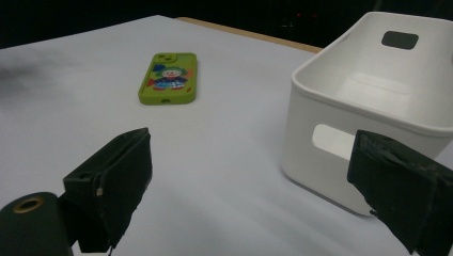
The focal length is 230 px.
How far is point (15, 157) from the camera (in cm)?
23.3
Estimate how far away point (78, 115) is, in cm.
28.8
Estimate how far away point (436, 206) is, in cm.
5.8
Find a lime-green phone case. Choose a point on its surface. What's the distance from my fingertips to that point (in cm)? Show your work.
Where the fingertips would meet: pixel (244, 140), depth ≈ 11.2 cm
Lime-green phone case: pixel (169, 83), depth ≈ 32.8 cm
Ahead = object depth - fingertip depth = 32.8 - 11.2 = 21.6 cm
Right of the fingertips ≈ -8.9 cm
Down from the fingertips ≈ -6.8 cm
Straight-line distance = sqrt(ahead^2 + right^2 + down^2) = sqrt(21.6^2 + (-8.9)^2 + (-6.8)^2) = 24.3 cm
